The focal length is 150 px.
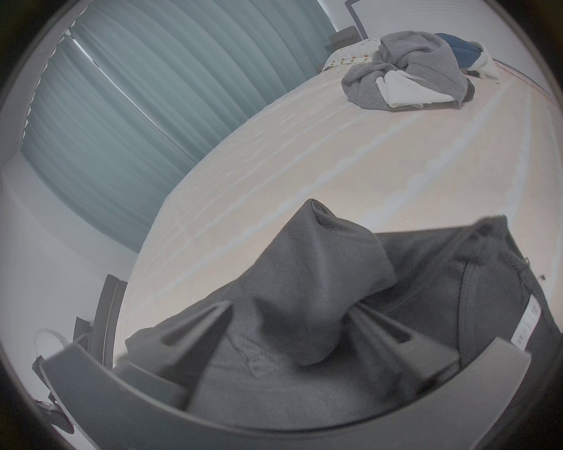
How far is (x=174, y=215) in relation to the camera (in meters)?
0.501

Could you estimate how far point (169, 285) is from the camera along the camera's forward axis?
0.238 meters

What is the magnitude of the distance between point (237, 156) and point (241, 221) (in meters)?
0.298

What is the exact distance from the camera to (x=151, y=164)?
106.3cm

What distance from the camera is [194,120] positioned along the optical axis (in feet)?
3.133

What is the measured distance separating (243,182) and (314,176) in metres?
0.152

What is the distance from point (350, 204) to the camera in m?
0.129

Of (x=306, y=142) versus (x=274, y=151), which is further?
(x=274, y=151)

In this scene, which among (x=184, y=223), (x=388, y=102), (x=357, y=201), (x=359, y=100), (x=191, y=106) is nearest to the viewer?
(x=357, y=201)

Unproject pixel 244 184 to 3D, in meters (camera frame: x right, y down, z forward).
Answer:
(-0.066, -0.074, 0.269)

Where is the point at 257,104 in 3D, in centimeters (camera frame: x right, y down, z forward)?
(-18.6, -95.6, 100.2)

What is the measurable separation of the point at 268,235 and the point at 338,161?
12.1cm

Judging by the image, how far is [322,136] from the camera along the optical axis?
220 millimetres

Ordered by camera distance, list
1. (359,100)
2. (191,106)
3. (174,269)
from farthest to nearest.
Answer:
1. (191,106)
2. (174,269)
3. (359,100)

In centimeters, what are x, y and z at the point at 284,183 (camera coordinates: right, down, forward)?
(0.5, -5.6, 20.1)

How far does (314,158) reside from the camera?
0.644 feet

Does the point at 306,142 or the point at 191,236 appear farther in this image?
the point at 191,236

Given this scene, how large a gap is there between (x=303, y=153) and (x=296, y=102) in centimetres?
43.1

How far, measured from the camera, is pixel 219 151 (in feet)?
2.232

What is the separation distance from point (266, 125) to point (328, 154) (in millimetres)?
390

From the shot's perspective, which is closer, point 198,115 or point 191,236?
point 191,236

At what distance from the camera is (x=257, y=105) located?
100.9 centimetres

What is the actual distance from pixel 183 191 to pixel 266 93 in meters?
0.984
